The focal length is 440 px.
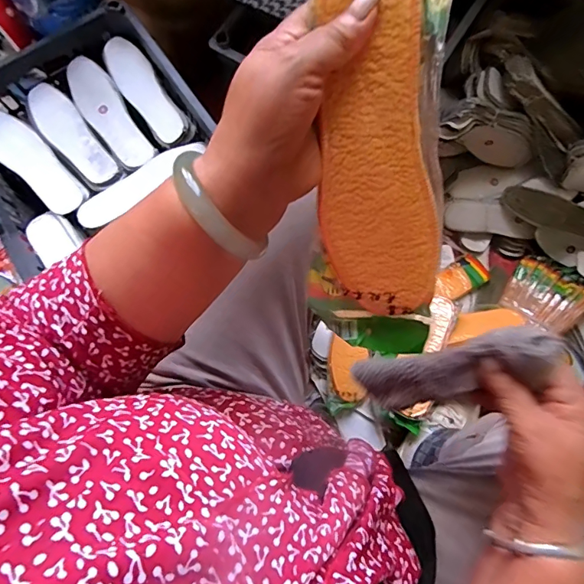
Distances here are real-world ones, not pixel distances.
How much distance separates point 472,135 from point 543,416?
0.62 metres

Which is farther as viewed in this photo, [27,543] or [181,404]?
[181,404]

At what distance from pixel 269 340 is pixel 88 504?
261 millimetres

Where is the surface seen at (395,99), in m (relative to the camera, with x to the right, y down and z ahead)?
(0.057, -0.107, 0.242)

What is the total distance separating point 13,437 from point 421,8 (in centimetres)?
28.5

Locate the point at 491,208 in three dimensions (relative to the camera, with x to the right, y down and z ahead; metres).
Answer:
(0.383, -0.161, 0.839)

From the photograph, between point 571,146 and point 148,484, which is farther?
point 571,146

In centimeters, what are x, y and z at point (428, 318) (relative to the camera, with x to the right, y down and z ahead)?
(9.5, 1.9, 30.5)

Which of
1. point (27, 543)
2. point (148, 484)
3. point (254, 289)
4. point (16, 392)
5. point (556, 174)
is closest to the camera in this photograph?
point (27, 543)

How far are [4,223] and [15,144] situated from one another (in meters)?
0.16

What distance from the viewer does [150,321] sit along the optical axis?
0.28 m

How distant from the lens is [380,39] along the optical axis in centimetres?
23.1

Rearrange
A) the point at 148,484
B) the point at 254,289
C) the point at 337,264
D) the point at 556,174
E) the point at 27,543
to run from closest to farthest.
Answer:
the point at 27,543, the point at 148,484, the point at 337,264, the point at 254,289, the point at 556,174

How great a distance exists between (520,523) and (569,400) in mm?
87

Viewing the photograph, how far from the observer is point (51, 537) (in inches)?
6.65

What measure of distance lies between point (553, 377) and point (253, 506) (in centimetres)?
21.7

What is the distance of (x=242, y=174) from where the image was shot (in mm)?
231

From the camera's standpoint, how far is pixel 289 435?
32.0 cm

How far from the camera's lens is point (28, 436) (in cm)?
20.4

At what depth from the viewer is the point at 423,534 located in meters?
0.37

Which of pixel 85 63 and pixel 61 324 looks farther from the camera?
pixel 85 63

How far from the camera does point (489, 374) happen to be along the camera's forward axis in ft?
1.02

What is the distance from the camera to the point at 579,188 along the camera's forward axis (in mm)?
806
